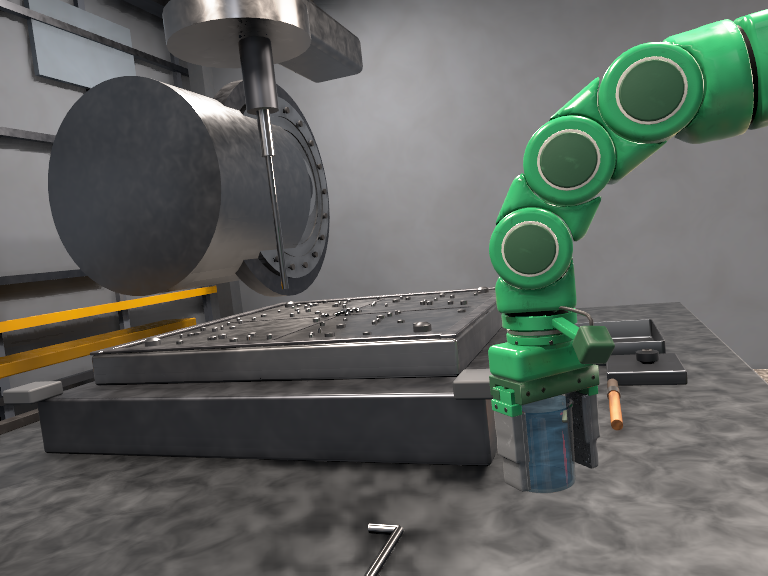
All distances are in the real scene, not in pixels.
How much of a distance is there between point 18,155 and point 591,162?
413.7cm

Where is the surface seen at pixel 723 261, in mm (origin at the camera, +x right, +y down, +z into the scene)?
(2415, -189, 4144)

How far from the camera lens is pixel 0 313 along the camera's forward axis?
3512 millimetres

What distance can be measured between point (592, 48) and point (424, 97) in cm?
130.5

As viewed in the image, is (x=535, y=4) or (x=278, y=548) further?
(x=535, y=4)

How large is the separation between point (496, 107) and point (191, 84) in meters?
2.55

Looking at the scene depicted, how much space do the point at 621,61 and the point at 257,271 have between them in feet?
8.91

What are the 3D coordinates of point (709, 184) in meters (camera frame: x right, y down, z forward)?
(2.304, -0.733, 4.123)

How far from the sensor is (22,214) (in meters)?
3.70

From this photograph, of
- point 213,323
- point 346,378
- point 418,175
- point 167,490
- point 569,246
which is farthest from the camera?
point 418,175

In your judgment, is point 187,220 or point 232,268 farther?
point 232,268

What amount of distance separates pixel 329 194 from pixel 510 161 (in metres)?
1.58

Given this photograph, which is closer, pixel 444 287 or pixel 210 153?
pixel 210 153

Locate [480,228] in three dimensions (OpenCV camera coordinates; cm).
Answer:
(77.9, -48.0, 470.2)

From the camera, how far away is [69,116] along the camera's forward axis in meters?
2.75

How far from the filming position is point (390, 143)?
4880 mm

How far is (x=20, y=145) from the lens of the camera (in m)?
3.72

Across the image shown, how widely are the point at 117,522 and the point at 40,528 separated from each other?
120 millimetres

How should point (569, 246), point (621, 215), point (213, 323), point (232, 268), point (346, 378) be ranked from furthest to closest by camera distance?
point (621, 215) > point (232, 268) > point (213, 323) > point (346, 378) > point (569, 246)

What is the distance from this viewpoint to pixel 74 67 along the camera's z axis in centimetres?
409.1

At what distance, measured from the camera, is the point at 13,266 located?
361.4cm

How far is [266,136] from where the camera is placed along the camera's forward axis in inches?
70.97

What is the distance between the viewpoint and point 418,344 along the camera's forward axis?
103.9cm
